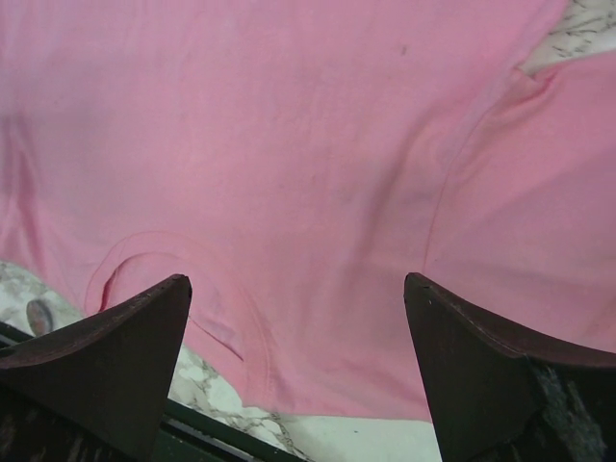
What's the z-distance of point (60, 318) from the camera, in inches? No need to be exact.

15

What's the z-distance of point (347, 136) from the camera, in inches? No need to be exact.

9

What's the z-distance of point (527, 90) from the camera, in inches? No need to be exact.

7

What's the z-distance of point (523, 358) from the camera, in inches? No need to be exact.

3

